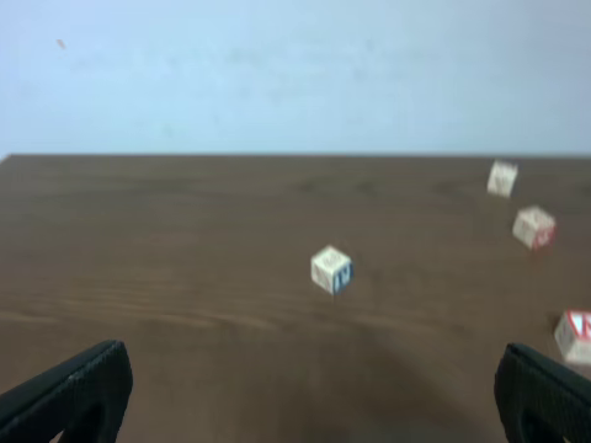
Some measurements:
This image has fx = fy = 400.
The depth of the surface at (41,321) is 40.7 centimetres.
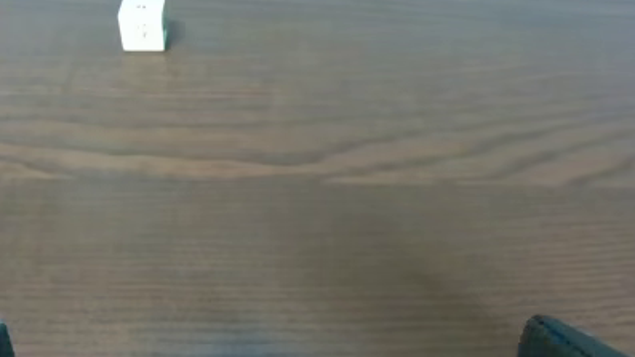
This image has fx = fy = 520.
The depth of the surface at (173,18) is 41.5 centimetres.
